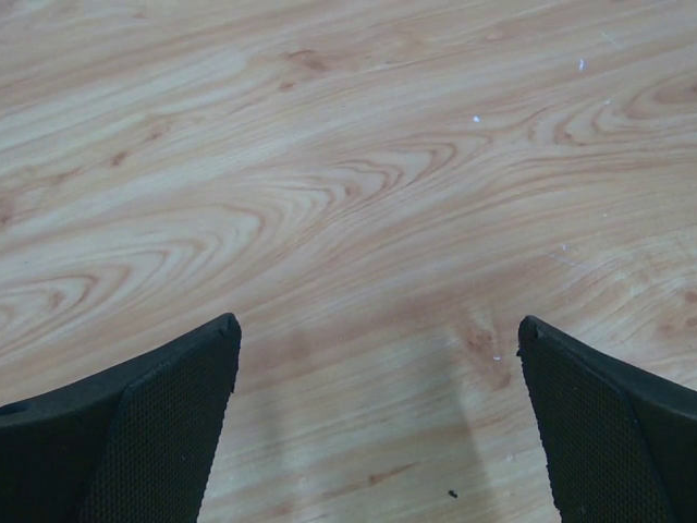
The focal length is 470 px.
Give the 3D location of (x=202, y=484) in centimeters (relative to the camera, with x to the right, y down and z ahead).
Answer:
(-3.8, 5.8, 12.3)

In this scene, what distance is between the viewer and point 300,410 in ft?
0.65

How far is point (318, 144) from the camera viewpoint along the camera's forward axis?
24.1 cm

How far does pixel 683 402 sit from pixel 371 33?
0.797 feet

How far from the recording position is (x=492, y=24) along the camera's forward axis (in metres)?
0.25

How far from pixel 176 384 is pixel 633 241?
7.58 inches

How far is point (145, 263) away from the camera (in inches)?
9.09

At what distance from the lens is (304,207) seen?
0.23m

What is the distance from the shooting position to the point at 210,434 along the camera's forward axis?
128mm

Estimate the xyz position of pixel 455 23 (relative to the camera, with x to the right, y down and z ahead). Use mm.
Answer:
(59, -131, 256)

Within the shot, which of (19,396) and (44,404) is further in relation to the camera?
(19,396)

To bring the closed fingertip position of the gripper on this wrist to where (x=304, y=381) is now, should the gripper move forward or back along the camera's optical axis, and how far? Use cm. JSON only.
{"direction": "forward", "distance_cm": 5.2}

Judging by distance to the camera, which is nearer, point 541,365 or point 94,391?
point 94,391

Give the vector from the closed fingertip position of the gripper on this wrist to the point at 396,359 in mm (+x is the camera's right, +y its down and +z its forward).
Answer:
(11, 21, 49)

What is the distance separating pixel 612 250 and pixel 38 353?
264 mm

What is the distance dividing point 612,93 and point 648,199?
0.06m

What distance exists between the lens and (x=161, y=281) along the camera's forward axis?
0.742ft

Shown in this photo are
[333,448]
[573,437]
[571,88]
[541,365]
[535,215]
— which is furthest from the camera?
[571,88]

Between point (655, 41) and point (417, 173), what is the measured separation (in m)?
0.15

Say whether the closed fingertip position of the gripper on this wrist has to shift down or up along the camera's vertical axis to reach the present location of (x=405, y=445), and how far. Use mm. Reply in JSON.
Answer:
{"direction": "down", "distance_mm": 53}

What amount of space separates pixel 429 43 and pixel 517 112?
6.4 cm

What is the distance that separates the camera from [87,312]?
8.91 inches

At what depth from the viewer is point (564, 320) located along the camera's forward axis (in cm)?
19.3

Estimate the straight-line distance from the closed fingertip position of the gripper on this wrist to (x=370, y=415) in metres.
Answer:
0.06

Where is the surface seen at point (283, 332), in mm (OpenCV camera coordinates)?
(-28, 31, 209)

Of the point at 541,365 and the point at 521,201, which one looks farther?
the point at 521,201

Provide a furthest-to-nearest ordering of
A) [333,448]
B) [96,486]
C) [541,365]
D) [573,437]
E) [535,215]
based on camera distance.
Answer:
[535,215] > [333,448] > [541,365] > [573,437] > [96,486]
